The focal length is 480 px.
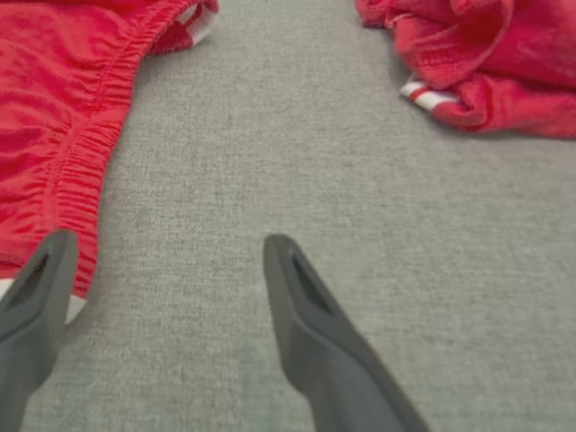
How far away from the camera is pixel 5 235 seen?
0.381 ft

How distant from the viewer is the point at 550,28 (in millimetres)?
190

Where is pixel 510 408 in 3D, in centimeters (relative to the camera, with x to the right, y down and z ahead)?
(5.5, 4.9, 13.5)

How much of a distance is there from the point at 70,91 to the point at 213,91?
2.41 inches

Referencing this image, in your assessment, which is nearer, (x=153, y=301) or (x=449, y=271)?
(x=153, y=301)

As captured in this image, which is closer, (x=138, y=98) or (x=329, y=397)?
(x=329, y=397)

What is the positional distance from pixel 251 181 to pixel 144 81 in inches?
3.07

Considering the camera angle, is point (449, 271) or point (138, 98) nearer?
point (449, 271)

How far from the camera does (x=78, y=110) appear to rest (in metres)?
0.176

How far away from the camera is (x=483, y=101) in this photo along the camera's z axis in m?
0.196

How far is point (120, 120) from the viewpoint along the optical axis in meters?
0.177

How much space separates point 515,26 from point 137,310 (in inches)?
6.55

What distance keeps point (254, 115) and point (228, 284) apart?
0.267ft

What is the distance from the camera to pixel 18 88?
0.534 feet

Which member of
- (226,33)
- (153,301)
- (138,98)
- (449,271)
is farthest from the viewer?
(226,33)

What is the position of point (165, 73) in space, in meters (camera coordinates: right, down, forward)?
(-0.056, -0.066, 0.213)

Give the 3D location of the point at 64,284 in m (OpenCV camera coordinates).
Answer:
(-0.043, 0.013, 0.086)

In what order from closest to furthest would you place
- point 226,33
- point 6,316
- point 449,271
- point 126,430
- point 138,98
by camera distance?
point 6,316 → point 126,430 → point 449,271 → point 138,98 → point 226,33

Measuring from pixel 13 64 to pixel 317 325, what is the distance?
0.523 feet

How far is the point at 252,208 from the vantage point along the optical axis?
0.541ft

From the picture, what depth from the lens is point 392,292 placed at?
152mm

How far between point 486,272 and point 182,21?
164 mm

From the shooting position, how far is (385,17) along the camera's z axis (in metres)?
0.247
